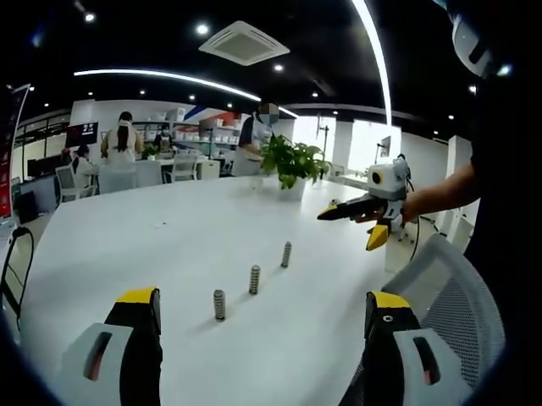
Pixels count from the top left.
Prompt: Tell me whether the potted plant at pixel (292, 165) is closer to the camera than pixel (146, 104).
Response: Yes

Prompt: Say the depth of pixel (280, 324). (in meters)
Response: Roughly 0.23 m

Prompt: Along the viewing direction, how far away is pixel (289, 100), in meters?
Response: Roughly 4.70 m

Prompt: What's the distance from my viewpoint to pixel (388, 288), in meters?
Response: Roughly 0.30 m

